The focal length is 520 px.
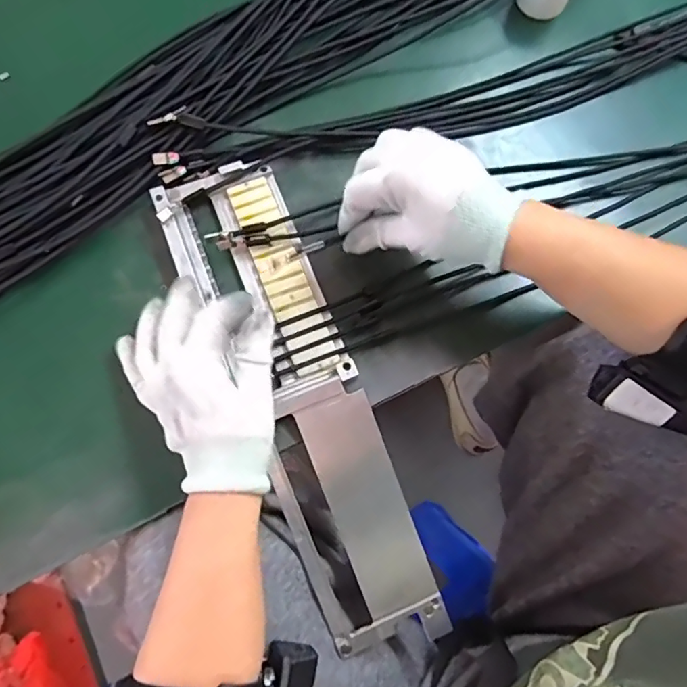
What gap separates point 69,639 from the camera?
2.113 feet

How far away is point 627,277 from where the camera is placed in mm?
331

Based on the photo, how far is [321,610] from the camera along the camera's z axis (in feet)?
1.292

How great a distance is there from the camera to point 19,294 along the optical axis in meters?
0.401

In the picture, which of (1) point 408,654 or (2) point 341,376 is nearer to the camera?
(2) point 341,376

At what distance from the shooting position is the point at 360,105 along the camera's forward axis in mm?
489

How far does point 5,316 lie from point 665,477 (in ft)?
1.675

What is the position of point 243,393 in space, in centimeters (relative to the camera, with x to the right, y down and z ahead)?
(-6.5, 3.2, 33.6)

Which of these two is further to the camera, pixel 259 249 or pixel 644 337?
pixel 259 249

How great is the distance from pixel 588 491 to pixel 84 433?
394mm

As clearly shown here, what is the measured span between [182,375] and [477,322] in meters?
0.233

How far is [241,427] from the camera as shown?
1.093 feet

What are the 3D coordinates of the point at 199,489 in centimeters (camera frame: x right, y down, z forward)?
(-9.0, 9.1, 32.5)

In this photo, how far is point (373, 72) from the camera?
0.488 meters

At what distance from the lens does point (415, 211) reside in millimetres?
340

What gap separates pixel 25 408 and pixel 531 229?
379 millimetres

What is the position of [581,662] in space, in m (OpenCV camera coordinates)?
(0.149, 0.199, 0.325)

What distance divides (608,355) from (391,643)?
11.64 inches

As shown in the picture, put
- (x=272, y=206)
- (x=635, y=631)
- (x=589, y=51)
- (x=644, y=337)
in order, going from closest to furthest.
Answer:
(x=635, y=631) → (x=644, y=337) → (x=272, y=206) → (x=589, y=51)

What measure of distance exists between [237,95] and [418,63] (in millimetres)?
180

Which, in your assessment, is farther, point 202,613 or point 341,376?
point 341,376

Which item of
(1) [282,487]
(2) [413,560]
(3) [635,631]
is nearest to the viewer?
(3) [635,631]

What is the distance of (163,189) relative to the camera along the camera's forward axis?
0.423 m
